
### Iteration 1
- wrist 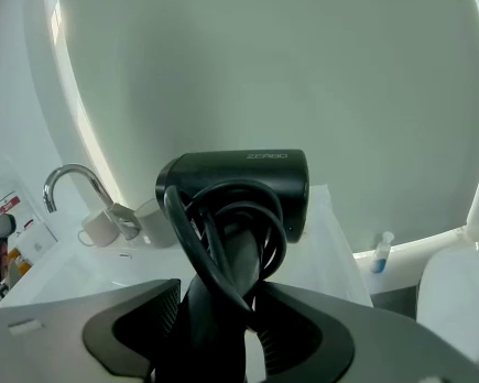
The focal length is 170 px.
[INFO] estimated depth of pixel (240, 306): 0.078 m.
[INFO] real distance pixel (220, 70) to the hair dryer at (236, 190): 0.400 m.
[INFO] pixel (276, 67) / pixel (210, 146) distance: 0.270 m.
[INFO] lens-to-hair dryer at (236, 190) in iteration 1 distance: 0.112 m.

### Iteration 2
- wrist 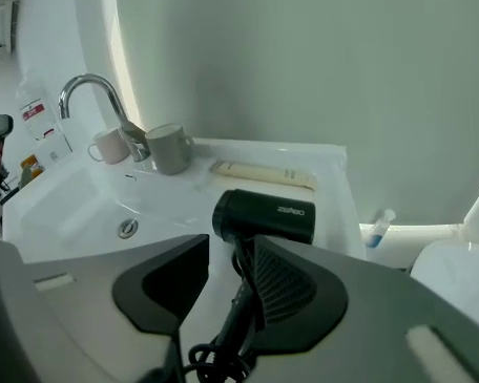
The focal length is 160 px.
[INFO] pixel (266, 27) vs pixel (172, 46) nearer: Pixel (266, 27).
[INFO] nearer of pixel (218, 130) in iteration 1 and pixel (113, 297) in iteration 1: Pixel (113, 297) in iteration 1.
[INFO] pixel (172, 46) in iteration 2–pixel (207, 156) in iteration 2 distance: 0.374 m.
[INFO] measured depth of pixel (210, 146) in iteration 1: 0.465 m.
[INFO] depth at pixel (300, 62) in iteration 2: 0.283 m.
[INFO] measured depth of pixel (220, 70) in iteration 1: 0.368 m.
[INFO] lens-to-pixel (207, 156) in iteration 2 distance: 0.357 m.
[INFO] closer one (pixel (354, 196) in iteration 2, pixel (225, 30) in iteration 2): Pixel (225, 30) in iteration 2.
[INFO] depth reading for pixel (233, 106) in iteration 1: 0.406 m.
